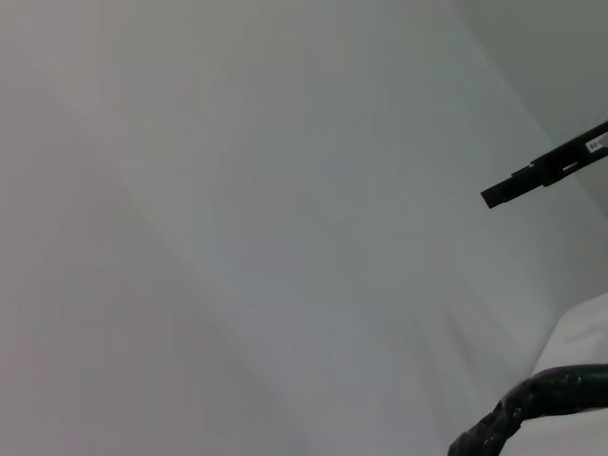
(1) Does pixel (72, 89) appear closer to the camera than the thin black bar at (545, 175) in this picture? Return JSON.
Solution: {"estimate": true}
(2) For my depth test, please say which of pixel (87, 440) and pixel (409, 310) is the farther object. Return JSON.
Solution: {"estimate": "pixel (409, 310)"}
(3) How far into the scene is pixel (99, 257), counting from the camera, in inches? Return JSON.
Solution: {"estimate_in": 14.7}
